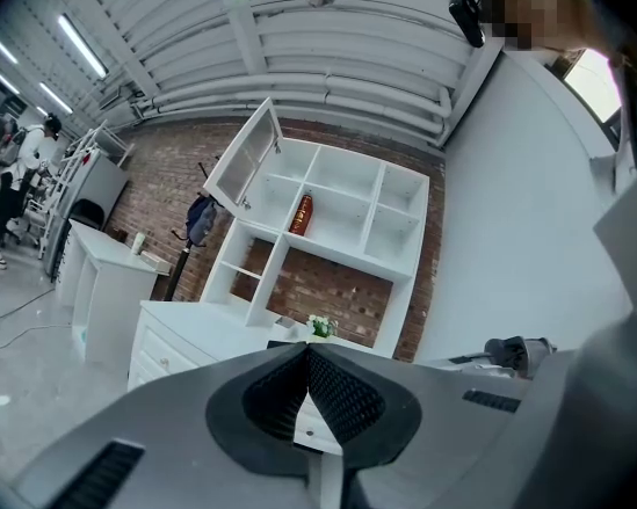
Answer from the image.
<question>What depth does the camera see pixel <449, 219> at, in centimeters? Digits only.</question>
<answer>120</answer>
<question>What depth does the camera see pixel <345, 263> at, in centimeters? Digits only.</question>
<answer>109</answer>
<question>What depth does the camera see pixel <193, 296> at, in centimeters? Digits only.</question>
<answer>116</answer>
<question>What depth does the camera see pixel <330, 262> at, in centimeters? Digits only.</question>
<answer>121</answer>
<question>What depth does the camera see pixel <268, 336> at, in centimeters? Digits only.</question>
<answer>79</answer>
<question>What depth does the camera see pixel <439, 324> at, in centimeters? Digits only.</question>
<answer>94</answer>
